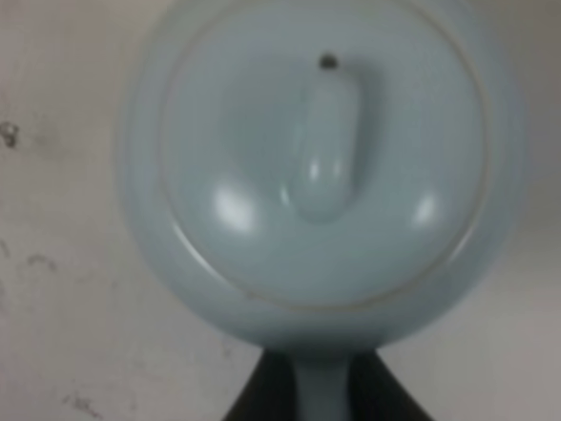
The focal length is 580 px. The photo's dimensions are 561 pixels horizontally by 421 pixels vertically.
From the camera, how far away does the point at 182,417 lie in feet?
0.814

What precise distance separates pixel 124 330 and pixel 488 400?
0.153 metres

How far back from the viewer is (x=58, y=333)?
0.846ft

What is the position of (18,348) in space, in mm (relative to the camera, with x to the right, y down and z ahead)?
(-115, 61, 260)

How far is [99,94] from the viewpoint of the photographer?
0.264m

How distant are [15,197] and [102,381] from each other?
0.298 feet

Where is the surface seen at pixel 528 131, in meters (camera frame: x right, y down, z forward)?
(0.101, -0.032, 0.237)

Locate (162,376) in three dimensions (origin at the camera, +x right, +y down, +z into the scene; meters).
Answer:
(-0.050, 0.071, 0.250)

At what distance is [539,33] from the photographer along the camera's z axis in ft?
0.790

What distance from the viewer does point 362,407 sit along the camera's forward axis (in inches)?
3.73

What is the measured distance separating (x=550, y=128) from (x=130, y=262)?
0.185 meters

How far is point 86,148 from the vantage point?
26.3cm

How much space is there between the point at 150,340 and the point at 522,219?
0.163 meters

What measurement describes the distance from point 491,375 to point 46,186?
0.206 m

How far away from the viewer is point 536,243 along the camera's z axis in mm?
234

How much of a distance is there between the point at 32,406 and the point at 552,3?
279mm

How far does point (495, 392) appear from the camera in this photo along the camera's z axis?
0.760ft

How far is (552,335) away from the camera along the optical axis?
0.230m
